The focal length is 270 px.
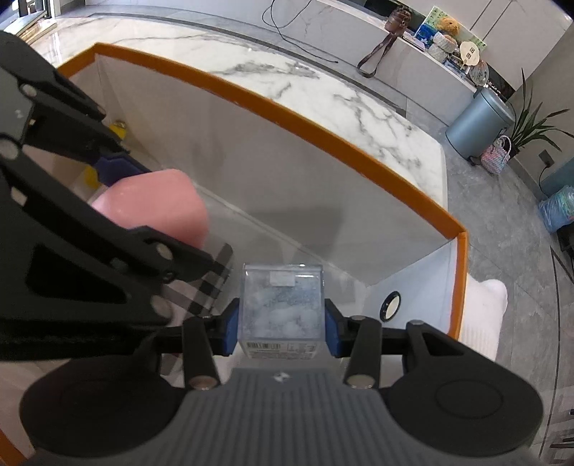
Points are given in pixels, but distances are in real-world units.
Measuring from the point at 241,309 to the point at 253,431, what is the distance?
9.1 cm

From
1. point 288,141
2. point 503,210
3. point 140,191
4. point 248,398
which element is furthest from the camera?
point 503,210

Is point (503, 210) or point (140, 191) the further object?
point (503, 210)

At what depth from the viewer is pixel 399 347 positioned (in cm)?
8.5

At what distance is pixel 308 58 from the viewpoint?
116.4cm

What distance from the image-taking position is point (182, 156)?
0.643ft

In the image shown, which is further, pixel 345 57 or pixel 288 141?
pixel 345 57

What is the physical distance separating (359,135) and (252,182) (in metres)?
0.203

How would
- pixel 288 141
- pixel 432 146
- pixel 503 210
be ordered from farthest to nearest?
pixel 503 210
pixel 432 146
pixel 288 141

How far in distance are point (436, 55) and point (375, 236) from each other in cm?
156.4

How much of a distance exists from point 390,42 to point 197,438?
5.218 feet

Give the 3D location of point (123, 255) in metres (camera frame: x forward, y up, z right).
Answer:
(0.063, -0.004, -0.043)

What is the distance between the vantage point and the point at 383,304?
18.4 centimetres

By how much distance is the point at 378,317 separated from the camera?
18.5 centimetres

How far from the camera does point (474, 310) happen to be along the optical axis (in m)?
0.192

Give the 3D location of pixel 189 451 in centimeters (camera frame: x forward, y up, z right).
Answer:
(3.3, -3.5, -1.6)

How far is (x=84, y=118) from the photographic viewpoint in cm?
7.9

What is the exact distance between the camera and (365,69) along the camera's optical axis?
4.054 feet

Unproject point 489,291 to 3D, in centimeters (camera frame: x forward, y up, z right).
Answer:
(21.9, -5.3, 21.7)

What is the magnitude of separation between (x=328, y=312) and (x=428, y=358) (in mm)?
61

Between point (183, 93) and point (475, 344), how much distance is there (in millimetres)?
290

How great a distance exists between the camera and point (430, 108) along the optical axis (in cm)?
125.3

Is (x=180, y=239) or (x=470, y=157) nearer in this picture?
(x=180, y=239)
